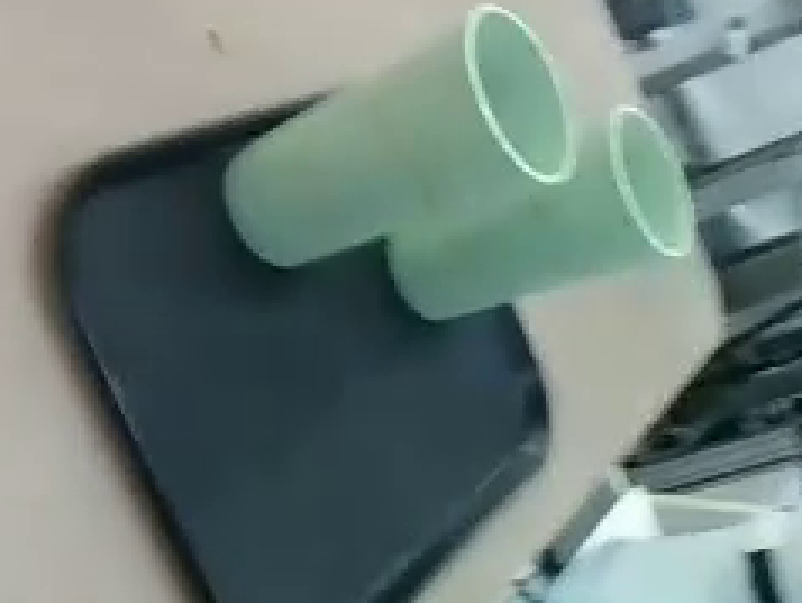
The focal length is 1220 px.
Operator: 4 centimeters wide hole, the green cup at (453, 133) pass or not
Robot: no
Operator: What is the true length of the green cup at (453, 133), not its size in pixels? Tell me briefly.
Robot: Approximately 17.1 centimeters.
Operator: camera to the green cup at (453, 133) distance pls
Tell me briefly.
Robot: It's about 51.4 centimeters away.
